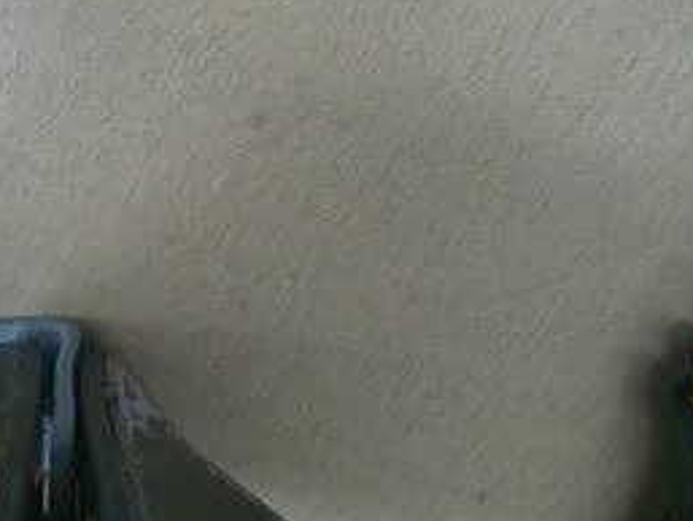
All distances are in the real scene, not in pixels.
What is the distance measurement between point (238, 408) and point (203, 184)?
0.031m

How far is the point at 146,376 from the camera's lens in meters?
0.150

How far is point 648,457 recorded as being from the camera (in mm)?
154

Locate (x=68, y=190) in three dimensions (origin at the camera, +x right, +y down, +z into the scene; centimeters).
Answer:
(-3.4, -0.8, 14.0)

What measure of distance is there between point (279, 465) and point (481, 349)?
3.0cm

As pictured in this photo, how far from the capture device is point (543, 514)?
0.517 feet

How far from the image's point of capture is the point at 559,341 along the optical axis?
0.148 metres

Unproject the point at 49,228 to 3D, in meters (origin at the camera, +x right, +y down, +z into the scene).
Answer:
(-0.037, -0.004, 0.142)

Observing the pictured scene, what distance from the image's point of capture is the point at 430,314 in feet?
0.480

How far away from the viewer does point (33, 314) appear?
5.78 inches

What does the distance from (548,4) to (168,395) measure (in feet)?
0.216

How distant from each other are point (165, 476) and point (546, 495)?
2.84 inches

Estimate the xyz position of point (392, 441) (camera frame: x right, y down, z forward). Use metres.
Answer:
(0.005, 0.022, 0.154)

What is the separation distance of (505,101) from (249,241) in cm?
3.3

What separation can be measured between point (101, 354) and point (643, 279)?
0.062 meters

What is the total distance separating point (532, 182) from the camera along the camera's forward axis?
140mm

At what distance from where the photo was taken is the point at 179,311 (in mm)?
146

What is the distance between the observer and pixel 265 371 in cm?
15.0
